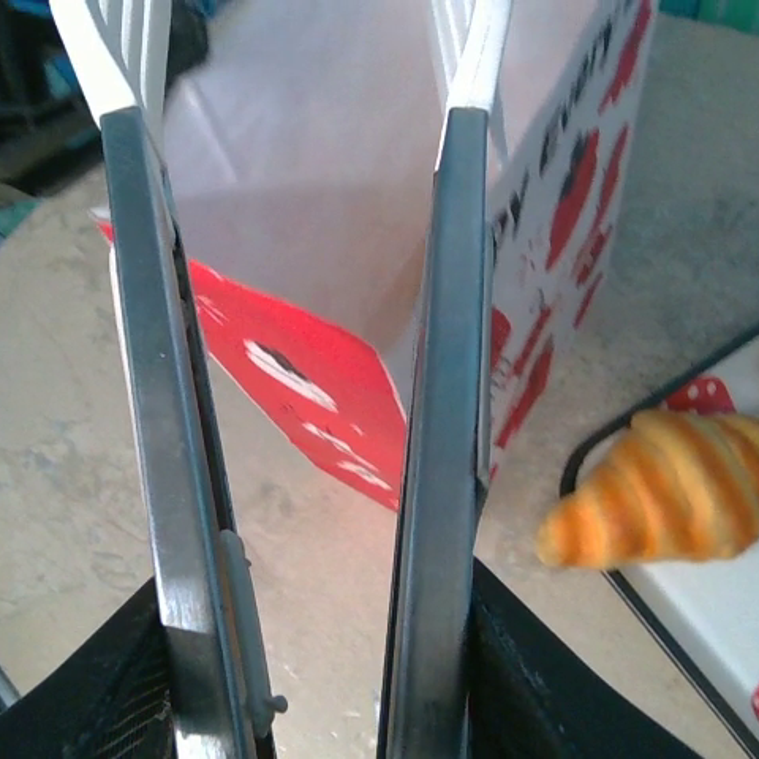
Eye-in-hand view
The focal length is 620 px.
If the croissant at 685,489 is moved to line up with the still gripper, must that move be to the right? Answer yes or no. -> No
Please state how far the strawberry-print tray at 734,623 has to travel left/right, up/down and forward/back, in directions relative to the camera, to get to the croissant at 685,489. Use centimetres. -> left: 3.5, up: 7.3 and back: 1.5
